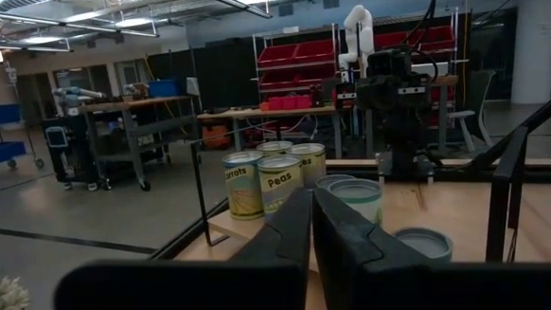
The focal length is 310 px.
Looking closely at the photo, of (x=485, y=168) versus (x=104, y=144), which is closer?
(x=485, y=168)

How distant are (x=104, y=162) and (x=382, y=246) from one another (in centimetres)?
455.7

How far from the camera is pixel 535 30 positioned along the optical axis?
3.951m

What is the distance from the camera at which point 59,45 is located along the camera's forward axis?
531.8 cm

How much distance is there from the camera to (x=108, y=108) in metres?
3.673

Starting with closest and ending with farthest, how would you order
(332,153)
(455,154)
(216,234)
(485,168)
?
(216,234) < (485,168) < (455,154) < (332,153)

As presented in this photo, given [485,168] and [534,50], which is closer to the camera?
[485,168]

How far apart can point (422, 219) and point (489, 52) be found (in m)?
5.044

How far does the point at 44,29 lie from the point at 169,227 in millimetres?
4751

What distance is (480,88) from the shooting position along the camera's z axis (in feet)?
9.036

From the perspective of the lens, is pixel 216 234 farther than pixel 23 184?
No

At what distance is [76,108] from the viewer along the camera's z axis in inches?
149.26

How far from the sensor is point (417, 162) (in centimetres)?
72.2

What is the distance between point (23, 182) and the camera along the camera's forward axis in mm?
4583

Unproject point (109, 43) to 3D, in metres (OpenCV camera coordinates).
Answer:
(-2.827, -1.904, 5.283)

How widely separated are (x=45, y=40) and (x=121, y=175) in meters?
2.968

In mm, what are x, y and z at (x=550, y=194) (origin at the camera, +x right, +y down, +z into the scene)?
(526, 76, 560)

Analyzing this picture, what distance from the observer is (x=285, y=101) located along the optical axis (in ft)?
11.470

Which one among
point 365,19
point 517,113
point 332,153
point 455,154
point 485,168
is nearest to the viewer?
point 485,168

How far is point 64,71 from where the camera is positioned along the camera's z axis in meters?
5.268

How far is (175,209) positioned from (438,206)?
2818 mm

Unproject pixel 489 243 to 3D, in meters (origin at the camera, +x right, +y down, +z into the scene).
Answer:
(0.165, 0.068, 0.227)

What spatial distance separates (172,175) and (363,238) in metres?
4.325
